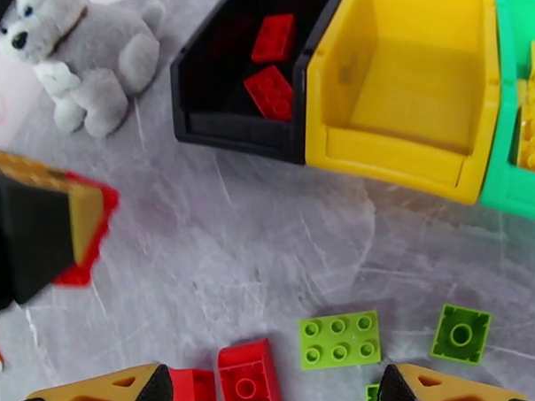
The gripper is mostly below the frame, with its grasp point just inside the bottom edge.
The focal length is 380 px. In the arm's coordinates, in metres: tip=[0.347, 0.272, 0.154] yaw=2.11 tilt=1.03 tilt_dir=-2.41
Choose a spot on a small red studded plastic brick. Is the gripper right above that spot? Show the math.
Small red studded plastic brick: pixel (246, 369)
Going straight down, the gripper lands at: (346, 386)
Error right in the image ~ -0.059 m
Error up in the image ~ 0.012 m
Image right, in the arm's axes = (cos(yaw), sin(yaw)) = (cos(2.11), sin(2.11)) = (-0.513, 0.858)
Image up, in the arm's axes = (-sin(yaw), cos(yaw)) = (-0.858, -0.513)
Move = error right * image right + error up * image up = -0.059 * (-0.513, 0.858) + 0.012 * (-0.858, -0.513) = (0.020, -0.057) m
Goal = tip + move = (0.347, 0.272) + (0.020, -0.057) = (0.367, 0.215) m
Length of the move = sqrt(0.020**2 + (-0.057)**2) = 0.060 m
Lined up (within 0.02 m)? 0.060 >= 0.02, so no
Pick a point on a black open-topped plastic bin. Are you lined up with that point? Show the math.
Black open-topped plastic bin: pixel (202, 100)
Going straight down, the gripper lands at: (346, 386)
Error right in the image ~ -0.099 m
Error up in the image ~ 0.227 m
Image right, in the arm's axes = (cos(yaw), sin(yaw)) = (cos(2.11), sin(2.11)) = (-0.513, 0.858)
Image up, in the arm's axes = (-sin(yaw), cos(yaw)) = (-0.858, -0.513)
Move = error right * image right + error up * image up = -0.099 * (-0.513, 0.858) + 0.227 * (-0.858, -0.513) = (-0.144, -0.201) m
Goal = tip + move = (0.347, 0.272) + (-0.144, -0.201) = (0.203, 0.071) m
Length of the move = sqrt((-0.144)**2 + (-0.201)**2) = 0.247 m
Lined up (within 0.02 m)? 0.247 >= 0.02, so no
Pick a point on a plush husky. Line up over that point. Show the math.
Plush husky: pixel (91, 53)
Going straight down, the gripper lands at: (346, 386)
Error right in the image ~ -0.214 m
Error up in the image ~ 0.291 m
Image right, in the arm's axes = (cos(yaw), sin(yaw)) = (cos(2.11), sin(2.11)) = (-0.513, 0.858)
Image up, in the arm's axes = (-sin(yaw), cos(yaw)) = (-0.858, -0.513)
Move = error right * image right + error up * image up = -0.214 * (-0.513, 0.858) + 0.291 * (-0.858, -0.513) = (-0.140, -0.333) m
Goal = tip + move = (0.347, 0.272) + (-0.140, -0.333) = (0.207, -0.061) m
Length of the move = sqrt((-0.140)**2 + (-0.333)**2) = 0.361 m
Lined up before moving (within 0.02 m)? 0.361 >= 0.02, so no
